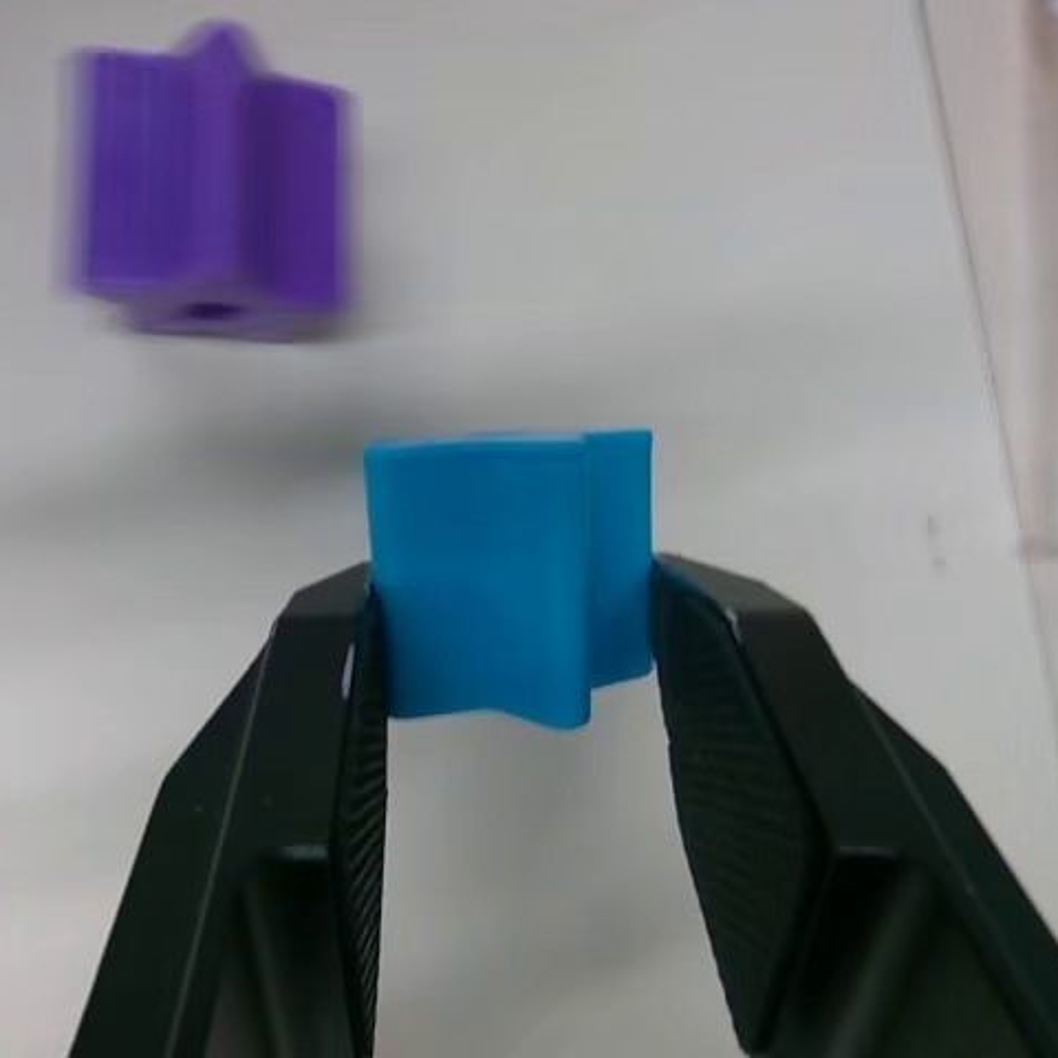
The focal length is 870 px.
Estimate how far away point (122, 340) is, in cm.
12.3
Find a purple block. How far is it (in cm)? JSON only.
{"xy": [210, 195], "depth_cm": 9.5}
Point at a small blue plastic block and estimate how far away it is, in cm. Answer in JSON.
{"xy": [505, 574], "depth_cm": 8.6}
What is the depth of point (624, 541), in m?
0.10
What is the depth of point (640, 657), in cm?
9.7
